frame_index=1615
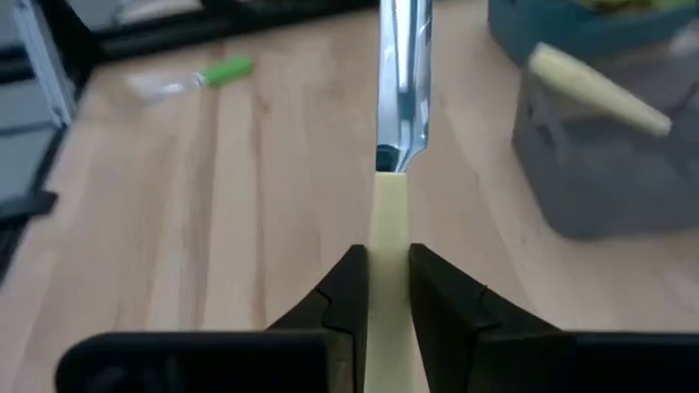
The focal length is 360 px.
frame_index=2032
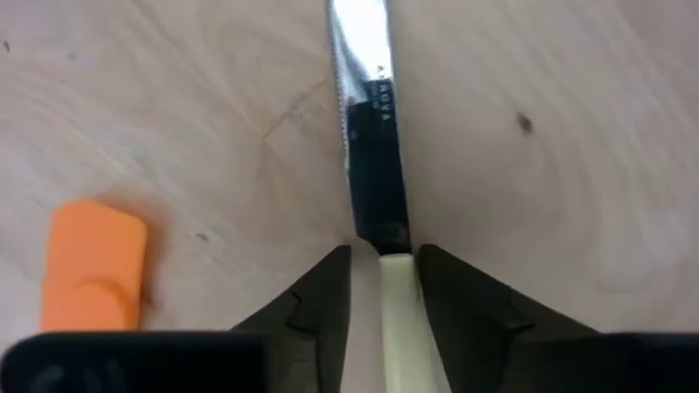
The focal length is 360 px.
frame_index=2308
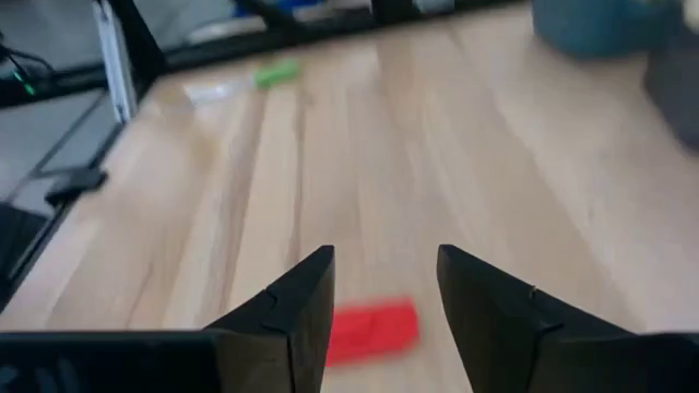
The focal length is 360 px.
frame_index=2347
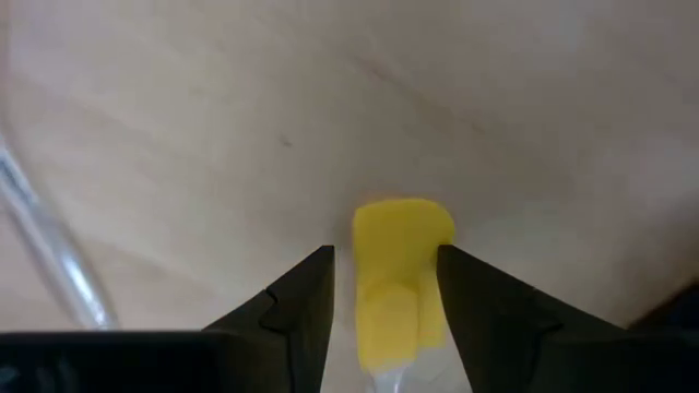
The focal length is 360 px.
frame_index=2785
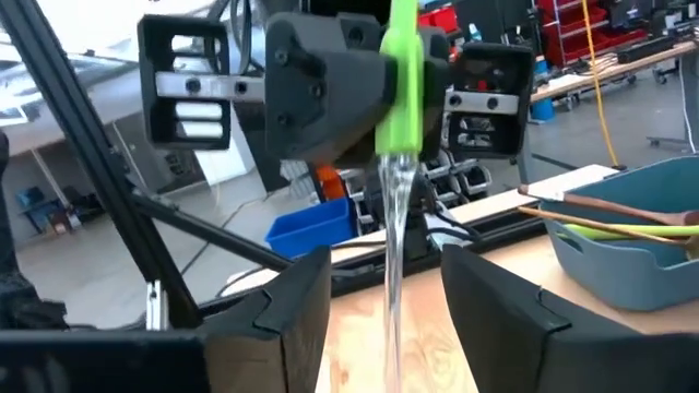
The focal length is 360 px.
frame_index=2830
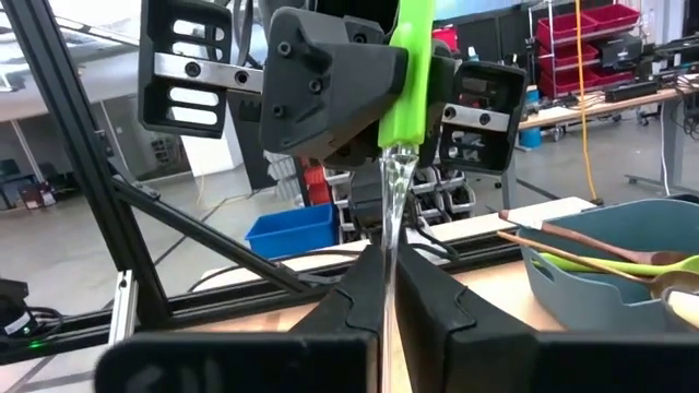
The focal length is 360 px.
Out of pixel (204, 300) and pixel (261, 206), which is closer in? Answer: pixel (204, 300)
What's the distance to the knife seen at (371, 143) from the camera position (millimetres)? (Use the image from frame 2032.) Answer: 98
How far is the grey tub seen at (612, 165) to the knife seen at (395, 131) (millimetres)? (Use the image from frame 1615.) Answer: 278
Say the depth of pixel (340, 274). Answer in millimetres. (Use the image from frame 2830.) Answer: 548
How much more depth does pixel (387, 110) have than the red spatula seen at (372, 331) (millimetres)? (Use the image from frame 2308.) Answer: 159
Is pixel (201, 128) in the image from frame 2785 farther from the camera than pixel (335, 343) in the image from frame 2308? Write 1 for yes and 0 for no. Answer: 0
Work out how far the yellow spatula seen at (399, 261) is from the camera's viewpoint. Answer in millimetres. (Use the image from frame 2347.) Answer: 111
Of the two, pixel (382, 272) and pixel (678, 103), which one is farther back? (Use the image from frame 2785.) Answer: pixel (678, 103)
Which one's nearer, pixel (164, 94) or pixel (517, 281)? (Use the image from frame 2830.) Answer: pixel (164, 94)
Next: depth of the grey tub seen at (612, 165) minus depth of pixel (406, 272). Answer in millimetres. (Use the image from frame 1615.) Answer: 194
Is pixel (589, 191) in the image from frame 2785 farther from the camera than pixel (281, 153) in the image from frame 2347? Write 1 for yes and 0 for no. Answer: 1
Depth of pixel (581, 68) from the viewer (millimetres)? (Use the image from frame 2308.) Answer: 351
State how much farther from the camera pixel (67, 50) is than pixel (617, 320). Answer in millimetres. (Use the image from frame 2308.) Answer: 444
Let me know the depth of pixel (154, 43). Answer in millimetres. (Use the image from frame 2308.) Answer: 500
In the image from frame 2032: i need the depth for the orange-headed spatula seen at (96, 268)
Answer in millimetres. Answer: 114
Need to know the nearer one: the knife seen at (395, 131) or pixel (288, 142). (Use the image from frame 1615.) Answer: knife seen at (395, 131)
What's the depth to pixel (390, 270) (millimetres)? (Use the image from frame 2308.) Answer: 232
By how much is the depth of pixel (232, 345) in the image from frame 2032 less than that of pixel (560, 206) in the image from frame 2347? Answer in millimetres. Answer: 67
